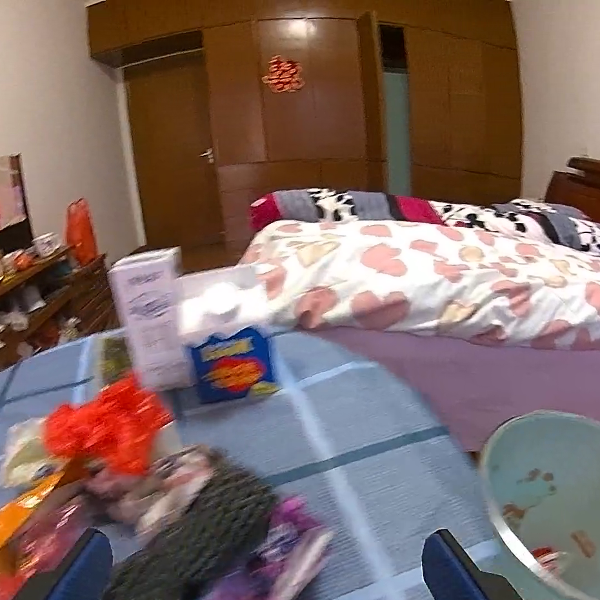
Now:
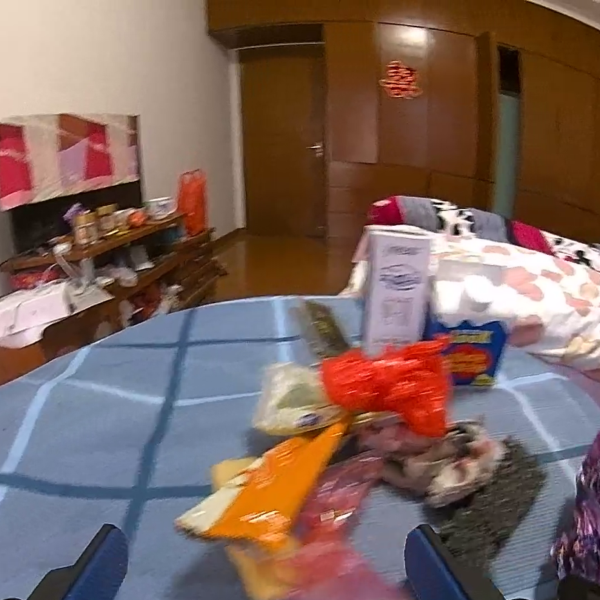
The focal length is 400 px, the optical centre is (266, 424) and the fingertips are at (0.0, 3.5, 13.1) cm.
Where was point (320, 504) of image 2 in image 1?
[25, 550]
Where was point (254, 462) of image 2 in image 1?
out of view
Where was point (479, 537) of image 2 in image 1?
[149, 580]
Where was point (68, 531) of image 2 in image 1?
out of view
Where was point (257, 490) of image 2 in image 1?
out of view
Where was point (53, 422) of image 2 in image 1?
out of view
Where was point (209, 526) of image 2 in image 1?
out of view
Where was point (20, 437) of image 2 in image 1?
out of view
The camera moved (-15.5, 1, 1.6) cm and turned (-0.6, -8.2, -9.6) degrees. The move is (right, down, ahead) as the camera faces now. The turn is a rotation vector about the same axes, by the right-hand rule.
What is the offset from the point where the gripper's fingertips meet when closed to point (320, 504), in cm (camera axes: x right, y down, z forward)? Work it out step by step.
Same point in image 1: (25, 550)
Lens distortion: too large to triangulate
Estimated depth ≈ 19.8 cm
Right of the camera ≈ 2.8 cm
Down from the camera ≈ 4.1 cm
Offset = (right, down, depth) - fingertips = (2.8, 4.1, 19.8) - (0.0, 3.5, 13.1) = (2.8, 0.6, 6.7) cm
Is that point where the fingertips would close? no
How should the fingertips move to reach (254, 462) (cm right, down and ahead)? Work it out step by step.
Same point in image 1: out of view, so can't triangulate
Estimated depth ≈ 21.9 cm
Right of the camera = (x - centre x) × depth / focal length = (254 - 266) × 21.9 / 400 = -0.7 cm
Down from the camera = (y - centre y) × depth / focal length = (462 - 424) × 21.9 / 400 = 2.1 cm
Offset = (right, down, depth) - fingertips = (-0.7, 2.1, 21.9) - (0.0, 3.5, 13.1) = (-0.7, -1.4, 8.8) cm
Is that point where the fingertips would close? no
